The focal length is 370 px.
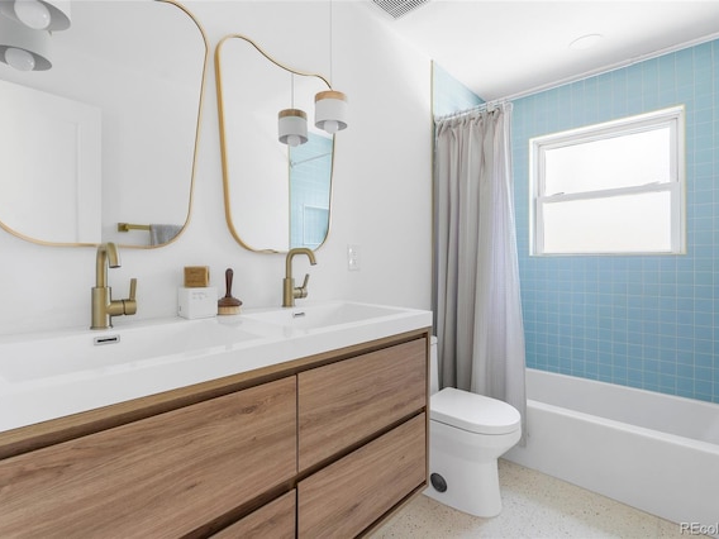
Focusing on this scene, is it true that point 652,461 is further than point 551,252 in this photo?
No

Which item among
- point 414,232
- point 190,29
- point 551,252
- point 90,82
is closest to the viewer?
point 90,82

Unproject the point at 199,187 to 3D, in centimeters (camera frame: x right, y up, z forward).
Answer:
(-55, 28, 128)

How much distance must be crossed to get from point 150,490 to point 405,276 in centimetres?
172

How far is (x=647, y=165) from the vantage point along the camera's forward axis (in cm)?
246

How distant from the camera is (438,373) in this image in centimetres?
241

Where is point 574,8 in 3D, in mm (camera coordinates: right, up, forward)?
(1106, 1348, 1930)

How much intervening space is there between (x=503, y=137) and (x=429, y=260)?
84 centimetres

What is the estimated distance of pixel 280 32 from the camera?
60.5 inches

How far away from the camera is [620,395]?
2.41m

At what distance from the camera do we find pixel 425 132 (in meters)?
2.39

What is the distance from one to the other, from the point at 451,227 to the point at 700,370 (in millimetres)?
1673

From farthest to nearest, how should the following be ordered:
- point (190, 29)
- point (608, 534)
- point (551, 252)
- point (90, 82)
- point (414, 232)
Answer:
point (551, 252)
point (414, 232)
point (608, 534)
point (190, 29)
point (90, 82)

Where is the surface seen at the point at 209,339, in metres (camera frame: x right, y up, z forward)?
(-0.45, -0.21, 1.11)

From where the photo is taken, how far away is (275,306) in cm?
150

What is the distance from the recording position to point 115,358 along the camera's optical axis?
3.04 feet

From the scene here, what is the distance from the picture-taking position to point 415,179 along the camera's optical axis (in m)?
2.31

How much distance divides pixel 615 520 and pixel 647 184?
78.2 inches

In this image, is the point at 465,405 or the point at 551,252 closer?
the point at 465,405

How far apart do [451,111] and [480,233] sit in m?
1.02

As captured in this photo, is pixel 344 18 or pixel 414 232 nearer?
pixel 344 18

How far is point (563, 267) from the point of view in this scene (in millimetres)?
2690

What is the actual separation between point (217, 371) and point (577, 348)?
2.63 meters
